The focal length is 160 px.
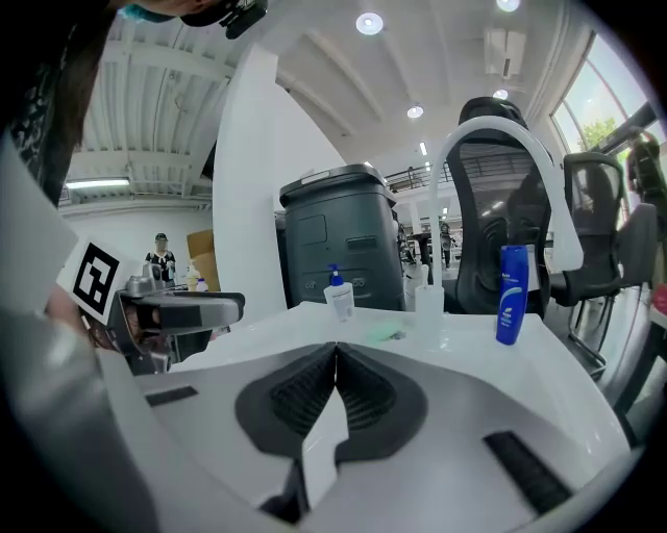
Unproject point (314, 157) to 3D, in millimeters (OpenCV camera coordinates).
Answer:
(-346, -1737, 2232)

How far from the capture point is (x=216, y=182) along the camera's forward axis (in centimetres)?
60.1

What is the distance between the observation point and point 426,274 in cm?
24.7

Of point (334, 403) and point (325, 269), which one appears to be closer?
point (334, 403)

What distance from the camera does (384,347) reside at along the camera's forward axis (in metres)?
0.292

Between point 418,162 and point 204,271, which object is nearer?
point 204,271

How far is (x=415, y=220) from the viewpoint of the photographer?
456.6cm

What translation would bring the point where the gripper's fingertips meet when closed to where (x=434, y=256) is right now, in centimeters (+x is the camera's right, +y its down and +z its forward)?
(18.7, -6.9, 15.4)

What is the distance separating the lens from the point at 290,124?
73.88 inches

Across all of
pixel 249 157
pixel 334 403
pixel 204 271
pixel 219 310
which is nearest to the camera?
pixel 219 310

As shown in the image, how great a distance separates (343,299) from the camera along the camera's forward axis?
0.391 meters

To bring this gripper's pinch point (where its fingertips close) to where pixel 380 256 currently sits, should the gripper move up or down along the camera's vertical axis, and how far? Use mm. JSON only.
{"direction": "up", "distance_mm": 89}

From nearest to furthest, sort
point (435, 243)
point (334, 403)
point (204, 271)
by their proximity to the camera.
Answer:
point (334, 403), point (435, 243), point (204, 271)

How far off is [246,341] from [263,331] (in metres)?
0.060

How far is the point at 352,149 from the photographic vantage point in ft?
17.068

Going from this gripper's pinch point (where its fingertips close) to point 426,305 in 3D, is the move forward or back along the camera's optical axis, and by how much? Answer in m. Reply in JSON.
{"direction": "forward", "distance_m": 0.165}

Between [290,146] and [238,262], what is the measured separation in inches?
82.53

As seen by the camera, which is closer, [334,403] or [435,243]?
[334,403]

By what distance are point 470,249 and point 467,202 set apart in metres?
0.158

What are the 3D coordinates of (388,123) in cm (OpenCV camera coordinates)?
(183.4, -498.2, 424.1)

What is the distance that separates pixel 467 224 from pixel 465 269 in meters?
0.156

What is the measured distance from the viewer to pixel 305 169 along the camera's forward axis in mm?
2052

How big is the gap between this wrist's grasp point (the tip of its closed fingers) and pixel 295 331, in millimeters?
322

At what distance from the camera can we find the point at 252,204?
2.092 feet

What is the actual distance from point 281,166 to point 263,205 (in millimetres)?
1445

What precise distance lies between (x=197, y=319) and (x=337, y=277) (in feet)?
1.036

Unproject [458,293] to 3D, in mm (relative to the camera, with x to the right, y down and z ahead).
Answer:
(437, 99, 476)
